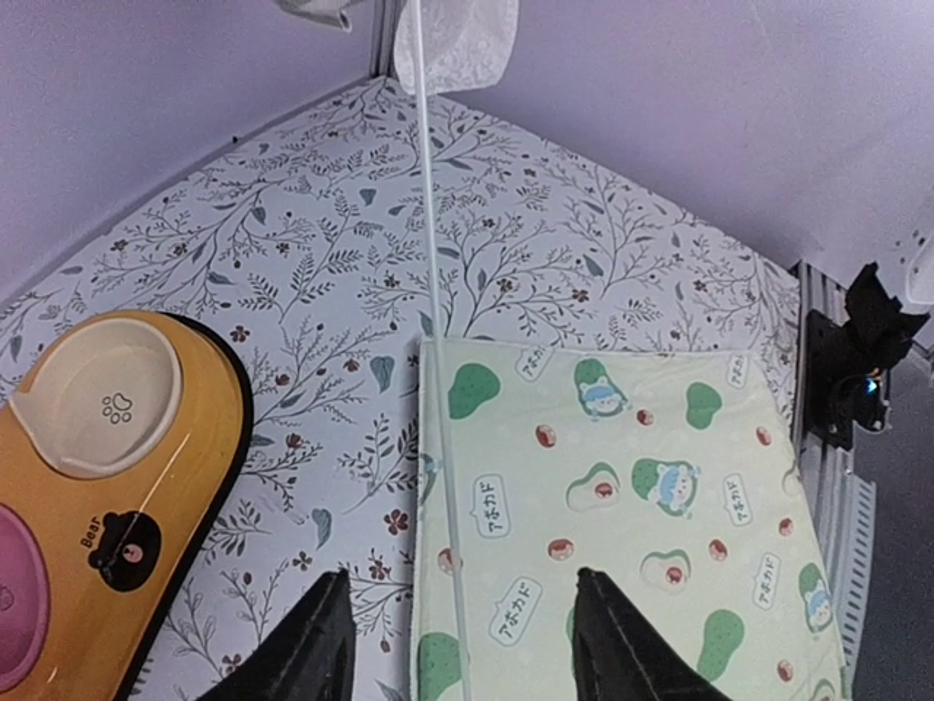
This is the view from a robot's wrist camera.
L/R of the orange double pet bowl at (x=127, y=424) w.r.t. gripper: left
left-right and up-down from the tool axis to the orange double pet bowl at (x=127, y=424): 239 millimeters left and 92 millimeters down
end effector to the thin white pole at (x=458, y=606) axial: 117 millimeters
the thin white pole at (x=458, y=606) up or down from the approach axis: down
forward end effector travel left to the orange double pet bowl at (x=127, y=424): 180 millimeters
